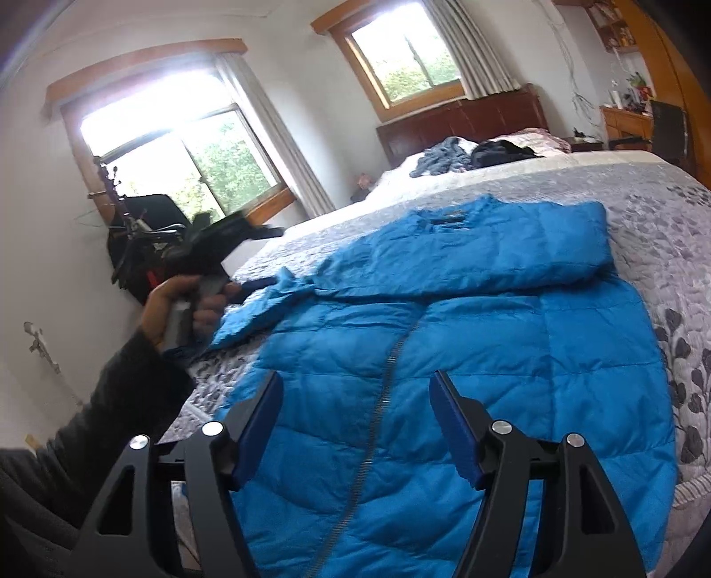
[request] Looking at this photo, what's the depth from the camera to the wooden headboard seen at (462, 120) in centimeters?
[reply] 207.7 centimetres
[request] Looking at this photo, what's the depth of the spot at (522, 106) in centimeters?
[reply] 167.9 centimetres
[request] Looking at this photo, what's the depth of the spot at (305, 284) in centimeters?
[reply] 41.0 centimetres
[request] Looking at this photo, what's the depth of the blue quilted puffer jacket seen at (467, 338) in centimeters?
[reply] 19.5 centimetres
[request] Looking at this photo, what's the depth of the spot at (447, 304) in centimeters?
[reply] 24.2 centimetres
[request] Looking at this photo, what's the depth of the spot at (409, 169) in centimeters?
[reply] 227.5 centimetres
